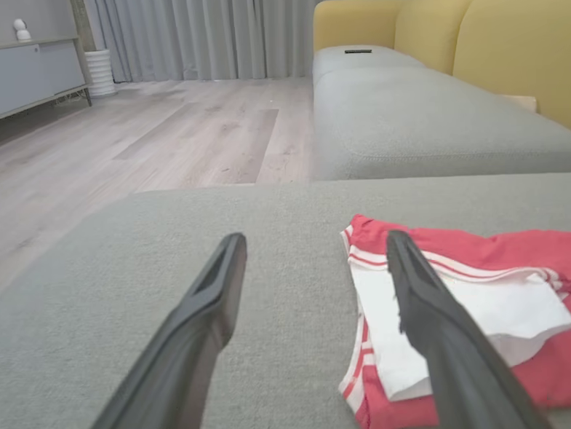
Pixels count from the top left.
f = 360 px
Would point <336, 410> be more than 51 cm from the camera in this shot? Nope
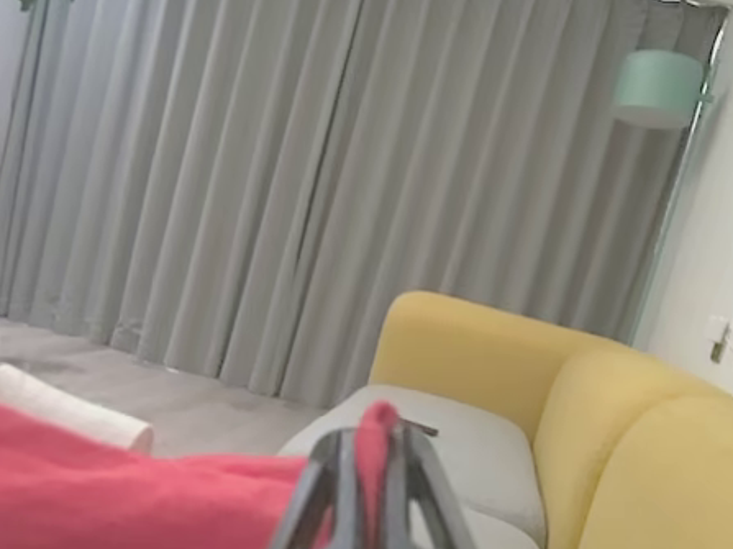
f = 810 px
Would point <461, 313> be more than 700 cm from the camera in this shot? Nope
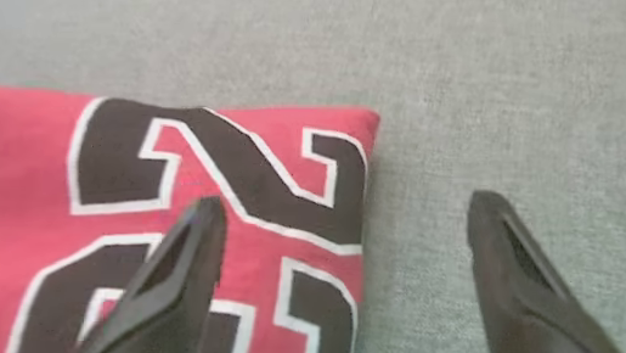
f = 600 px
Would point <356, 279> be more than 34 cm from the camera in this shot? Nope
